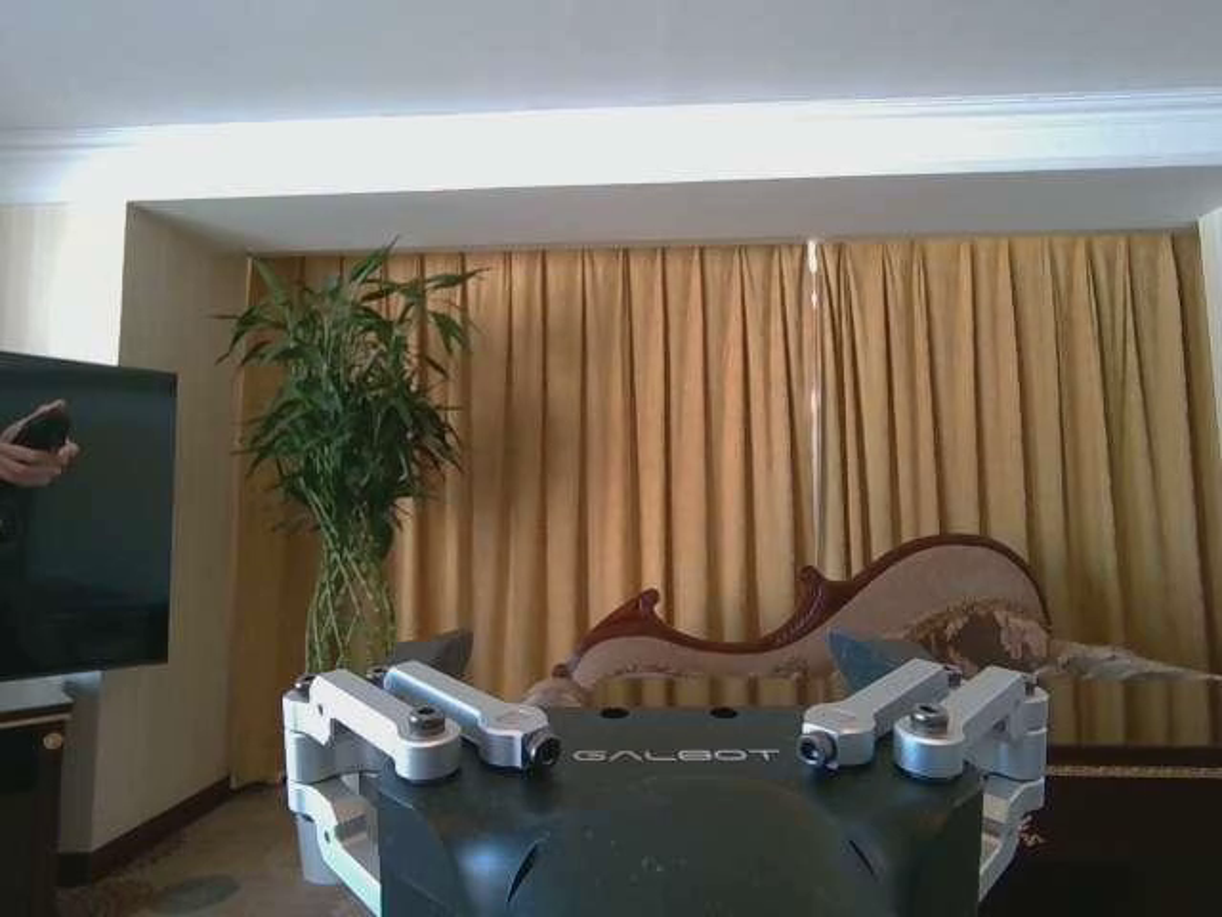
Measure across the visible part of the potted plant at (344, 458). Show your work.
True span ≈ 71.8 cm
Endpoints: (245, 450), (445, 467)
Span in the image = sqrt((445 - 245)^2 + (467 - 450)^2) = 201 px
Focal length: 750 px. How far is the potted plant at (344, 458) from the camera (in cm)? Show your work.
Depth = focal length * true span / span in the image = 750 * 71.8 / 201 = 267.9 cm
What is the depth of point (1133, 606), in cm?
312.1
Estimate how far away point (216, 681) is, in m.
3.12
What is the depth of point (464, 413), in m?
3.29
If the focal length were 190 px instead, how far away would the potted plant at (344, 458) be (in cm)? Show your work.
Depth = focal length * true span / span in the image = 190 * 71.8 / 201 = 67.9 cm
